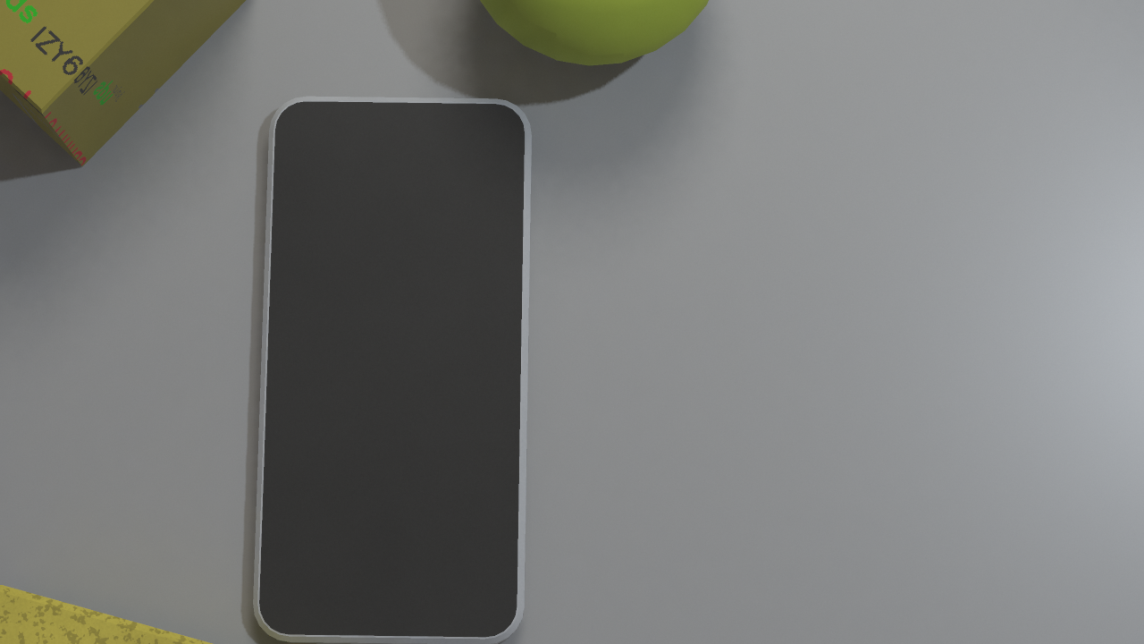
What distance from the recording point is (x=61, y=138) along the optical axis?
29.55 inches

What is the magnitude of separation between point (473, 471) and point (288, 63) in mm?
136

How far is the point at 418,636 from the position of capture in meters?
0.753

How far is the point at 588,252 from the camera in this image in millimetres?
781

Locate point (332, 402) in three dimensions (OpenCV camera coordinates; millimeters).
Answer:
(-69, 23, 764)

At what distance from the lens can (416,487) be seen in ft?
2.493

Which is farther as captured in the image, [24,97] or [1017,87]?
[1017,87]

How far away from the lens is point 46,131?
0.775 meters

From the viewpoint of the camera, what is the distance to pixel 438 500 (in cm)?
75.9

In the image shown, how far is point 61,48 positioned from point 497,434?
0.539ft

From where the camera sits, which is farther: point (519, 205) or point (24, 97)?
point (519, 205)

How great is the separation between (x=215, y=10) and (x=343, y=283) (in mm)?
89

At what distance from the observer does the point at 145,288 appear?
778 millimetres

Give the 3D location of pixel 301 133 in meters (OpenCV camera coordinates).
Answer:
(-0.080, -0.055, 0.778)

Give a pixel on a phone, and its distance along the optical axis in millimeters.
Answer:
[394,372], 766 millimeters

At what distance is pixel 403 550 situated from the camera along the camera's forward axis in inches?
29.79

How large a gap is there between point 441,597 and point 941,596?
0.144 metres
